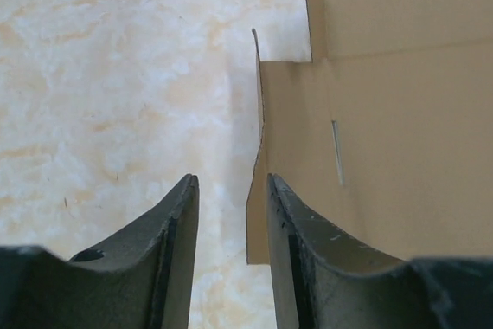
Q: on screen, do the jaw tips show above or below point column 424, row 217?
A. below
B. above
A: B. above
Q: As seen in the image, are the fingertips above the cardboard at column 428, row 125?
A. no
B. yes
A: A. no
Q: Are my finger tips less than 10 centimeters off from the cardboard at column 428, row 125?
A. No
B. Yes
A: A. No
